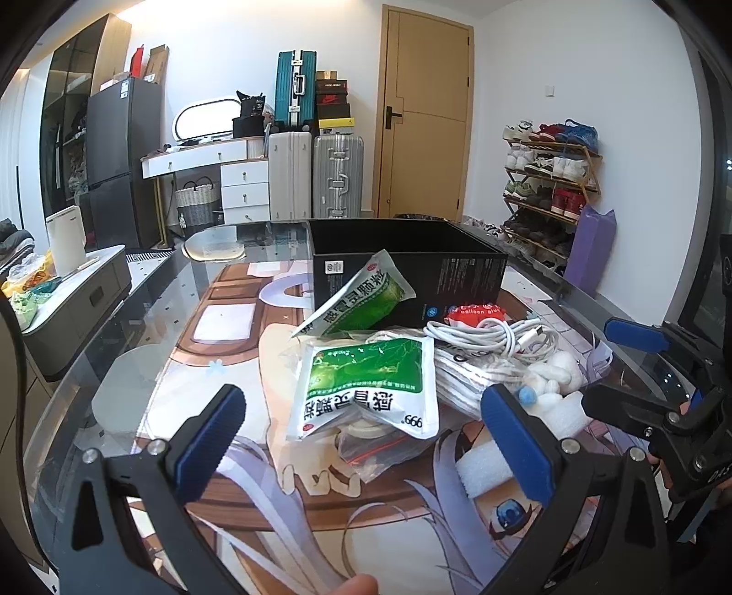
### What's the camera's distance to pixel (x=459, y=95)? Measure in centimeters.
Around 202.7 cm

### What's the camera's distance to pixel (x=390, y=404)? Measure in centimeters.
Around 12.6 cm

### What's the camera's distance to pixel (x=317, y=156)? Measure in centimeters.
Around 171.6 cm

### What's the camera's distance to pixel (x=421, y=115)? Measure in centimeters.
Around 209.3 cm

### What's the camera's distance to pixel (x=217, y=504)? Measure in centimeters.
Around 10.2 cm

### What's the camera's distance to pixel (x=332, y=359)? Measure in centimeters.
Around 16.5 cm

